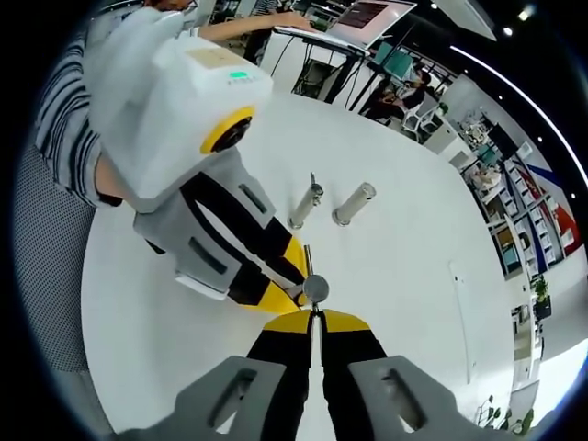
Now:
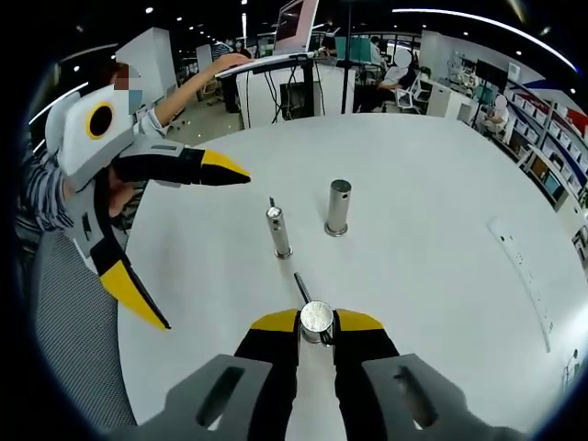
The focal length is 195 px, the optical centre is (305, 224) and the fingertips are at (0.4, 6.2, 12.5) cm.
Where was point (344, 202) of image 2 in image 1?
[364, 202]
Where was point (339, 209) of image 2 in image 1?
[355, 206]
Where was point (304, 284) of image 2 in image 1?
[310, 257]
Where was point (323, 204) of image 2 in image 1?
[338, 193]
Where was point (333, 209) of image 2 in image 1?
[350, 203]
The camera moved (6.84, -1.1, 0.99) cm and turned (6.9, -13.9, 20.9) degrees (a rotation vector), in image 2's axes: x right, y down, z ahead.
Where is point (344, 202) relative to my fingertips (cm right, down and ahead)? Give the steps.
Same point in image 1: (364, 202)
Lens distortion: small
With the camera's turn undone = (364, 202) rotated by (-6.9, 13.9, -20.9) degrees = (410, 194)
Shift in x = 410 - 344 = 66 px
Pixels from centre = 410 - 305 = 105 px
Depth = (focal length · move right - pixels from centre · move ahead) / shift = (195 · 6.84 - 105 · 0.99) / 66 = (1333.8 - 103.95) / 66 = 1229.85 / 66 = 18.6 cm
Right of the camera = (x - centre x) · depth / focal length = (344 - 305) · 18.6 / 195 = 3.7 cm
Down from the camera = (y - centre y) · depth / focal length = (202 - 224) · 18.6 / 195 = -2.1 cm
Offset = (right, down, depth) - fingertips = (3.7, -2.1, 18.6) - (0.4, 6.2, 12.5) = (3.3, -8.3, 6.1) cm
Between the fingers? no
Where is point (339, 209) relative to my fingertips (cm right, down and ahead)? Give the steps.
Same point in image 1: (355, 206)
Lens distortion: small
With the camera's turn undone = (355, 206) rotated by (-6.9, 13.9, -20.9) degrees = (401, 201)
Shift in x = 401 - 339 = 62 px
Pixels from centre = 401 - 305 = 96 px
Depth = (focal length · move right - pixels from centre · move ahead) / shift = (195 · 6.84 - 96 · 0.99) / 62 = (1333.8 - 95.04) / 62 = 1238.76 / 62 = 20.0 cm
Right of the camera = (x - centre x) · depth / focal length = (339 - 305) · 20.0 / 195 = 3.5 cm
Down from the camera = (y - centre y) · depth / focal length = (209 - 224) · 20.0 / 195 = -1.5 cm
Offset = (right, down, depth) - fingertips = (3.5, -1.5, 20.0) - (0.4, 6.2, 12.5) = (3.1, -7.7, 7.5) cm
Between the fingers? no
